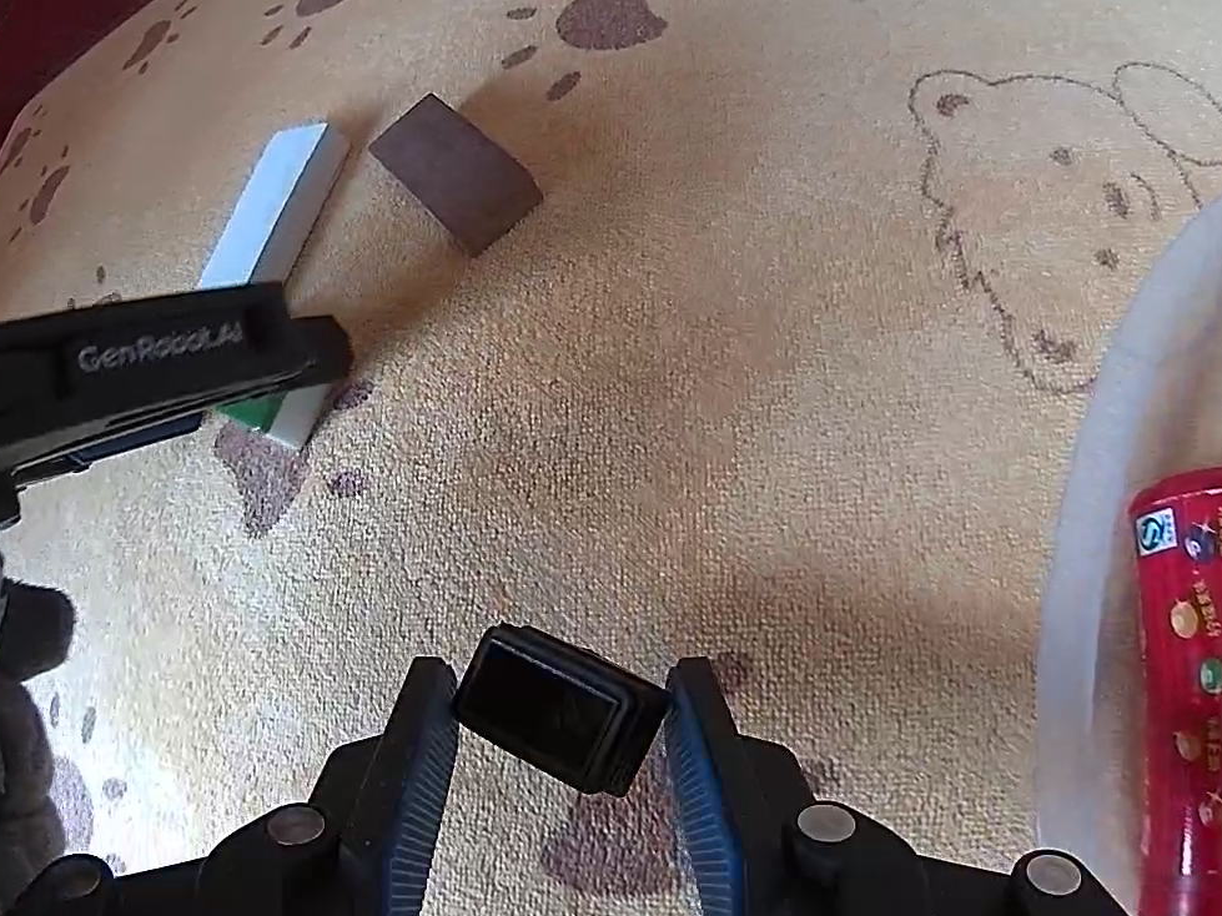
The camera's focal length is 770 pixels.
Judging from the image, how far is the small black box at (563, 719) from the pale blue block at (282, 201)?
Best guess: 19.9 cm.
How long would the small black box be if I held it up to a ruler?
Approximately 3.0 cm.
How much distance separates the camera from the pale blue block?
Its depth is about 23.1 cm.
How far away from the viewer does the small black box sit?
Somewhere near 11.0 cm.
